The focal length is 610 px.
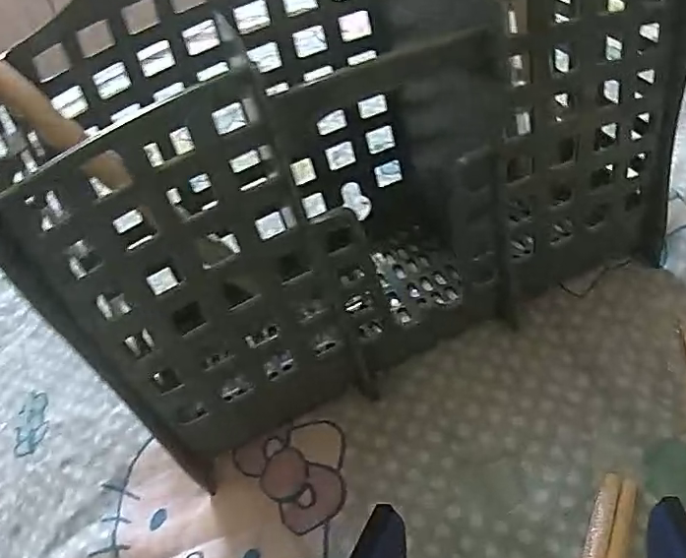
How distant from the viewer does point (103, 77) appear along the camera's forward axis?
164mm

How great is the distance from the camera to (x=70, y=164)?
108 mm

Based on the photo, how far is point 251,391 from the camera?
165mm

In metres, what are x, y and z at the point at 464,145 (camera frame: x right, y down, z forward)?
(0.029, -0.034, 0.150)

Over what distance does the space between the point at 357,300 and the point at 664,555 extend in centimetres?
10.1

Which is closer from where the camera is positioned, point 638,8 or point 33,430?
point 638,8

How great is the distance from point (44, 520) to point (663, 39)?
238mm

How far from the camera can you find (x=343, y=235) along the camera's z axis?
15.2 cm

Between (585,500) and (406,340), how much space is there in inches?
2.76

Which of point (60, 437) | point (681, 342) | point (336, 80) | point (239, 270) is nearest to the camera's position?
point (336, 80)

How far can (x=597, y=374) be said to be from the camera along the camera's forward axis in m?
0.163

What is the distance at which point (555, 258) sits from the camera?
181 millimetres

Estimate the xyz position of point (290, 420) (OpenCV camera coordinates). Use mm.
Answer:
(-16, 41, 179)

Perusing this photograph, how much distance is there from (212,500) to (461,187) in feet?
0.366

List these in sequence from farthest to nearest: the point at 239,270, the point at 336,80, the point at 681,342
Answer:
the point at 681,342 > the point at 239,270 > the point at 336,80

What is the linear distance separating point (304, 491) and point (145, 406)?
0.162 feet

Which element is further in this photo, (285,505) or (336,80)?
(285,505)

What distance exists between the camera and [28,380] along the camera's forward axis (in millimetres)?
228

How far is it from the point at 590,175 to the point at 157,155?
0.116 m

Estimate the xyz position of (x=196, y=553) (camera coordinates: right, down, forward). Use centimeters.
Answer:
(-4.5, 7.3, 15.6)

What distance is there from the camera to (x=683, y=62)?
0.142m

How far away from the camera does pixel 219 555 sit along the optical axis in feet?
0.500
